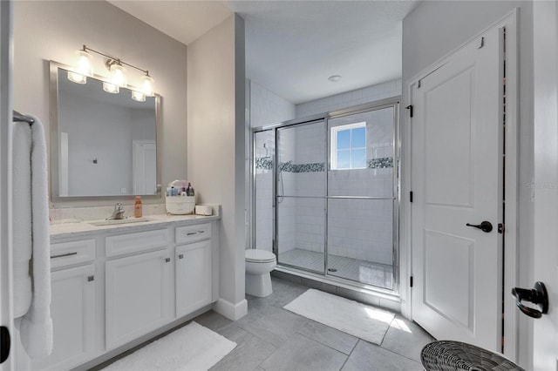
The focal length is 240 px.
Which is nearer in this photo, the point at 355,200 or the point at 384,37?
the point at 384,37

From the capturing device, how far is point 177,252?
190 cm

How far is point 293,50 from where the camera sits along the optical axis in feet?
8.85

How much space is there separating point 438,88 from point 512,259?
124 centimetres

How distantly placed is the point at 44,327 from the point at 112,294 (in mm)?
1177

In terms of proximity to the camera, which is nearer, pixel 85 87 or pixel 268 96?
pixel 85 87

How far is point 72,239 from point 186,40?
7.06 feet

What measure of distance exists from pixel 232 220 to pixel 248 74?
216 cm

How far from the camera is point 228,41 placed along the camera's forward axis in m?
2.15

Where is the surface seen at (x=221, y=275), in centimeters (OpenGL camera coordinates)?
(-53, -84, -220)

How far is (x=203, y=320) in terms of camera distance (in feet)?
6.79

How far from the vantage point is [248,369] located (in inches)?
58.9

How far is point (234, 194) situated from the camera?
211 cm

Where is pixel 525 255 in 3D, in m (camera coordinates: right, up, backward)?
(1.28, -0.36, -1.23)

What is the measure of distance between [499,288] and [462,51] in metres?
1.49

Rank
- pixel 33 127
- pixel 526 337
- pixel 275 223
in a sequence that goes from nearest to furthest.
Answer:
pixel 33 127
pixel 526 337
pixel 275 223

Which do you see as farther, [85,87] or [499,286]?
[85,87]

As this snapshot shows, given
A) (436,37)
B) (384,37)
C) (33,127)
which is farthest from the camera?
(384,37)

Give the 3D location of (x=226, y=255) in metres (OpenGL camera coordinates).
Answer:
(-0.48, -0.64, -2.17)

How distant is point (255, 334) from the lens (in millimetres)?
1853

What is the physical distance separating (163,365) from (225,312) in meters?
0.67

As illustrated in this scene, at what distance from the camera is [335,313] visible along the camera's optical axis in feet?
7.16

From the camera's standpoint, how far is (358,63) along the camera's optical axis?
294 centimetres
